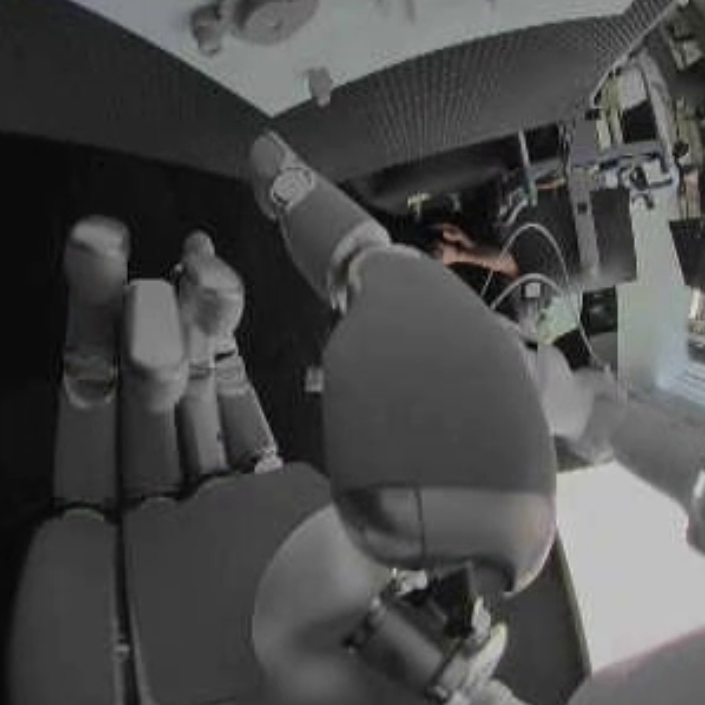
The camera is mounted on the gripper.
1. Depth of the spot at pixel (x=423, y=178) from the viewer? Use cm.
134.6 cm
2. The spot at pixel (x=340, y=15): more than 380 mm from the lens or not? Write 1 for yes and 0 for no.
0
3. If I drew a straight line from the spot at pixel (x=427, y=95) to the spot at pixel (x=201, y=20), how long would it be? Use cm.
30.8 cm
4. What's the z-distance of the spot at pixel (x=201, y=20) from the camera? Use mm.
124 mm
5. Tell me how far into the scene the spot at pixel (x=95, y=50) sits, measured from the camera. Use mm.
114 mm
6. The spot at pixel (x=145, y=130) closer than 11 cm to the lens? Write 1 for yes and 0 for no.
0
